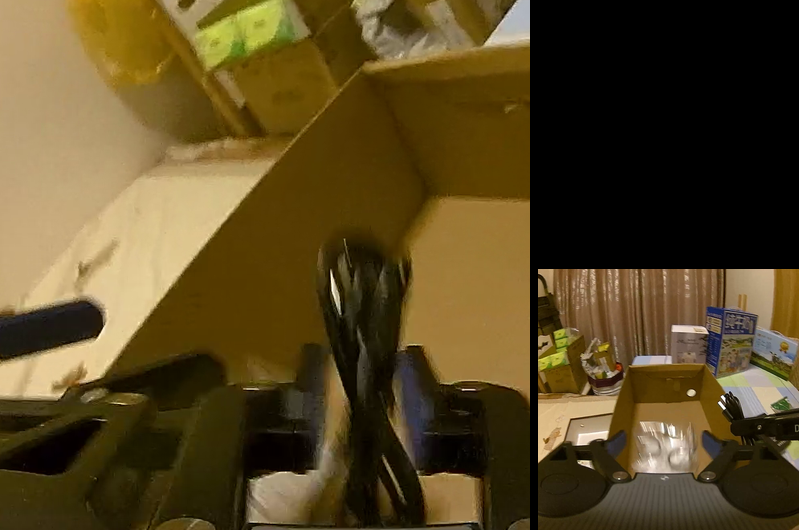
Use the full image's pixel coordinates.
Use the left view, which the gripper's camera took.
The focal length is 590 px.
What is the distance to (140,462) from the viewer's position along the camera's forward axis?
0.081 m

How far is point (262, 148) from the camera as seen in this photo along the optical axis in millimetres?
1398

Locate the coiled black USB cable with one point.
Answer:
(366,344)

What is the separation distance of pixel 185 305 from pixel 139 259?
1.039 m

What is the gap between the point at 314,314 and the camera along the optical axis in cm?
40.0

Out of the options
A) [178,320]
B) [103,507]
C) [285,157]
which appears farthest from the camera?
[285,157]

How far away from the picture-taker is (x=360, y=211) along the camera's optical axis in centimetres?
42.3

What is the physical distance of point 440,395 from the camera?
0.317 ft

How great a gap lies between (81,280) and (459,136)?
1204 millimetres

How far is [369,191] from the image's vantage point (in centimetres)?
42.6

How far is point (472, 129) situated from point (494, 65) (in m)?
0.060

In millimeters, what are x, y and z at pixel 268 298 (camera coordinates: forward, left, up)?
(371, -2, -21)

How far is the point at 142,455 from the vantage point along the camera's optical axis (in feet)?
0.269

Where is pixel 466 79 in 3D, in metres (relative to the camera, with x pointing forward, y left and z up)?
(0.359, -0.129, 0.120)

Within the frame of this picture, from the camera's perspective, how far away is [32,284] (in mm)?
1603

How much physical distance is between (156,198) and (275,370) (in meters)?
1.215

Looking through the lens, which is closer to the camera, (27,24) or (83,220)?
(27,24)

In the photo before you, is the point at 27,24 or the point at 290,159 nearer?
the point at 290,159
